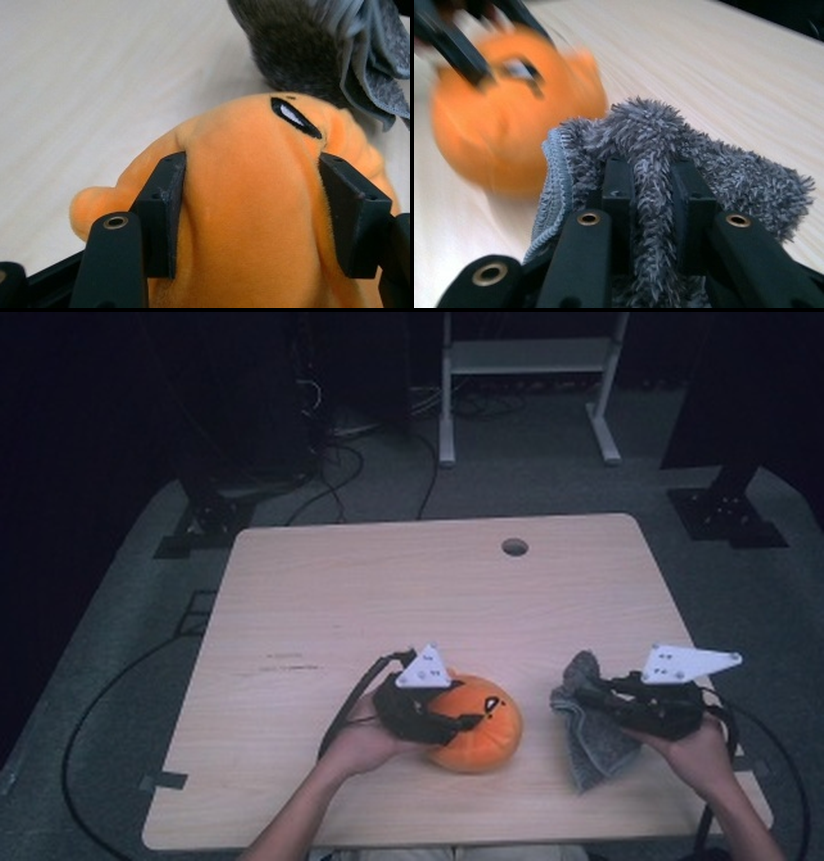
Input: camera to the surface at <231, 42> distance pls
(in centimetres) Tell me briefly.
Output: Close to 31.3 centimeters.
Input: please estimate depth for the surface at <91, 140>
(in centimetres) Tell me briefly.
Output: Somewhere near 23.5 centimeters.
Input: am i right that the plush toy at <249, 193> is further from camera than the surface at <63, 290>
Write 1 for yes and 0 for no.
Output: 1
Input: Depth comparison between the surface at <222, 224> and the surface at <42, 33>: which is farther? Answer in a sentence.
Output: The farther one is the surface at <42, 33>.
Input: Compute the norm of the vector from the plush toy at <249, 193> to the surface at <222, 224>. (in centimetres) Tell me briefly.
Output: Just about 1.3 centimeters.
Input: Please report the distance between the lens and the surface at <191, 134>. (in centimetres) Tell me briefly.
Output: Roughly 11.9 centimeters.
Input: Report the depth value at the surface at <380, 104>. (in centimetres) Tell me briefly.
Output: Approximately 18.3 centimeters.
